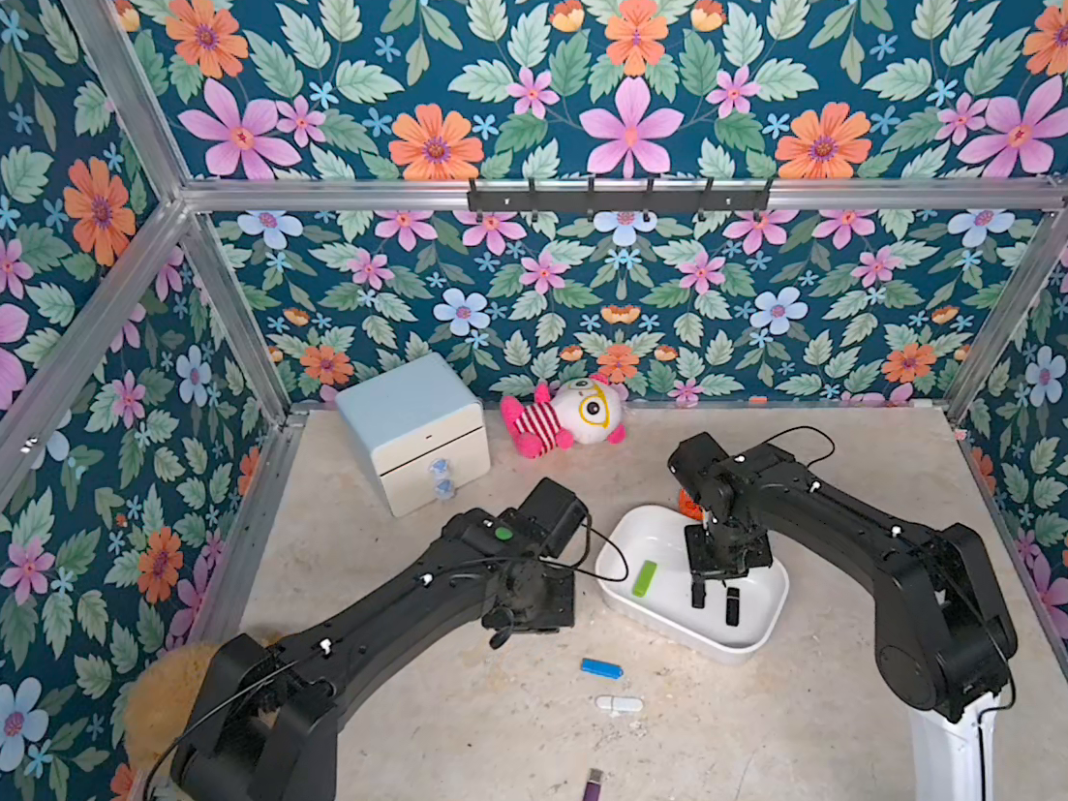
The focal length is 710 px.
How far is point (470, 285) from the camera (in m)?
1.091
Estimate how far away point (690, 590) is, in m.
0.998
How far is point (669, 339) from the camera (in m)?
1.163
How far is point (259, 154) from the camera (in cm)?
92.6
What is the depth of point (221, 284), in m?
1.052
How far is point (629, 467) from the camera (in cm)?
116.1
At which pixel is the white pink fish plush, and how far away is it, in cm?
(569, 414), 111.9 cm
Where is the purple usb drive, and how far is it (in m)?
(590, 799), 0.828 m
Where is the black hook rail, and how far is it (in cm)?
(591, 200), 94.1 cm
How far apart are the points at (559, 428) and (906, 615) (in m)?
0.671
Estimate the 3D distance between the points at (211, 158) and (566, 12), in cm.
49.7
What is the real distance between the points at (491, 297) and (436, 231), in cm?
13.2
